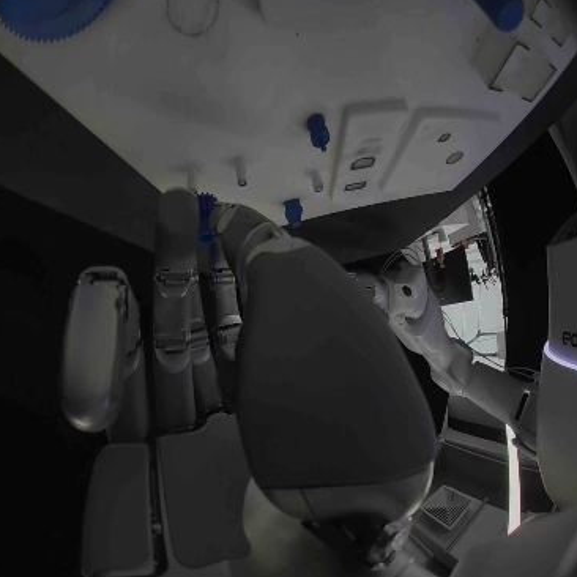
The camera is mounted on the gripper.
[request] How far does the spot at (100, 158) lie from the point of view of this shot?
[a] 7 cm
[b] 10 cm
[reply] [b]
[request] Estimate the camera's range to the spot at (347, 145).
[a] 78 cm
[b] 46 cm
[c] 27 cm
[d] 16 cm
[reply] [d]
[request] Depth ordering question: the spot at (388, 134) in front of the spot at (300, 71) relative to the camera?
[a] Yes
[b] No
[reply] [b]
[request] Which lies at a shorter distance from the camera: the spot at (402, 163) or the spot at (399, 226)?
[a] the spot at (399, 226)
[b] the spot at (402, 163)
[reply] [b]
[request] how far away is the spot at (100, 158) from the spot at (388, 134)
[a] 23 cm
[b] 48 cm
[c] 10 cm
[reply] [a]
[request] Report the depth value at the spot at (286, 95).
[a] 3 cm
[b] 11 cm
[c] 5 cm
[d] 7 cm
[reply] [b]
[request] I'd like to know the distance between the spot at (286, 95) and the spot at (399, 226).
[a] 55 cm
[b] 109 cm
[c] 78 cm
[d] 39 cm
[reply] [d]
